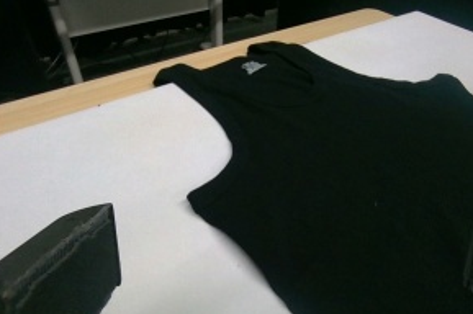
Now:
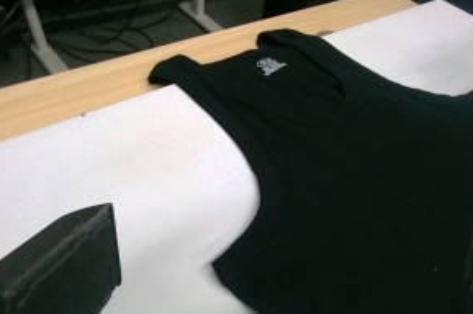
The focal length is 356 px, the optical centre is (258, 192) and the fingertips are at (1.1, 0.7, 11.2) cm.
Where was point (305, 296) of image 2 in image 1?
[262, 219]
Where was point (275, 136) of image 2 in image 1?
[251, 115]
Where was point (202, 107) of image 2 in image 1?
[193, 97]
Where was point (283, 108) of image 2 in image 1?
[260, 96]
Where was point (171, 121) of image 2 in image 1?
[166, 107]
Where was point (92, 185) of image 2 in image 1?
[102, 151]
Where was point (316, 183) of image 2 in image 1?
[281, 146]
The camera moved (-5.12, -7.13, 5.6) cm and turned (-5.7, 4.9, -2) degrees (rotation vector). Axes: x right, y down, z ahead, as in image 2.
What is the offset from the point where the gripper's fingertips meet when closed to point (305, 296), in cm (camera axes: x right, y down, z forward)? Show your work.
Same point in image 1: (262, 219)
Lens distortion: small
Corrected for the turn = (262, 219) rotated by (5.7, -4.9, 2) degrees = (231, 183)
Parallax in y = 183 - 296 = -113 px
Pixels from centre = 183 - 192 = -9 px
Depth = (focal length · move down - pixels from centre · move ahead) / parallax = (356 · (-7.13) - (-9) · 5.6) / (-113) = (-2538.28 - (-50.4)) / (-113) = -2487.88 / (-113) = 22.0 cm
Right of the camera = (x - centre x) · depth / focal length = (305 - 258) · 22.0 / 356 = 2.9 cm
Down from the camera = (y - centre y) · depth / focal length = (296 - 192) · 22.0 / 356 = 6.4 cm
From the fingertips = (right, down, depth) - fingertips = (2.9, 6.4, 22.0) - (1.1, 0.7, 11.2) = (1.8, 5.7, 10.8) cm
Between the fingers? no
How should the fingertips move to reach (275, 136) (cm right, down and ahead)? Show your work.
Same point in image 1: (251, 115)
Lens distortion: small
Corrected for the turn = (251, 115) rotated by (5.7, -4.9, 2) degrees = (223, 76)
Parallax in y = 76 - 136 = -60 px
Pixels from centre = 76 - 192 = -116 px
Depth = (focal length · move down - pixels from centre · move ahead) / parallax = (356 · (-7.13) - (-116) · 5.6) / (-60) = (-2538.28 - (-649.6)) / (-60) = -1888.68 / (-60) = 31.5 cm
Right of the camera = (x - centre x) · depth / focal length = (275 - 258) · 31.5 / 356 = 1.5 cm
Down from the camera = (y - centre y) · depth / focal length = (136 - 192) · 31.5 / 356 = -5.0 cm
From the fingertips = (right, down, depth) - fingertips = (1.5, -5.0, 31.5) - (1.1, 0.7, 11.2) = (0.4, -5.7, 20.3) cm
Between the fingers? no
